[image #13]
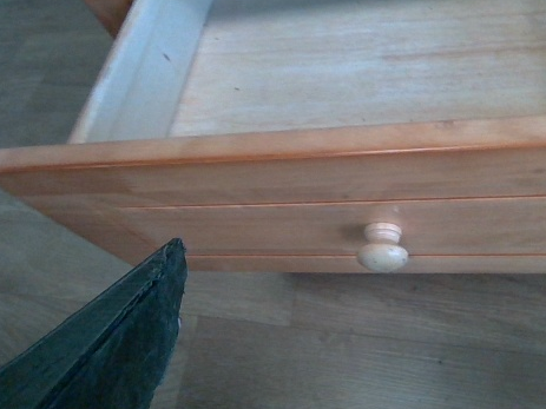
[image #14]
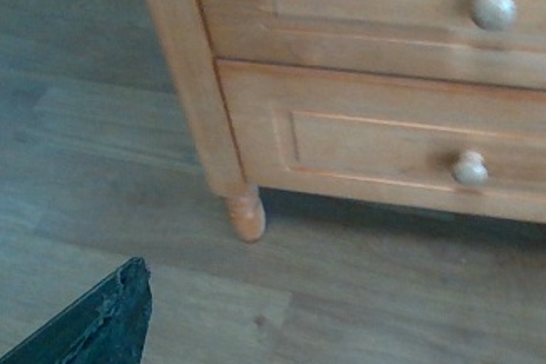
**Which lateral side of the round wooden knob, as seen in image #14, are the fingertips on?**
left

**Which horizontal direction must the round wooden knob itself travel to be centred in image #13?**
left

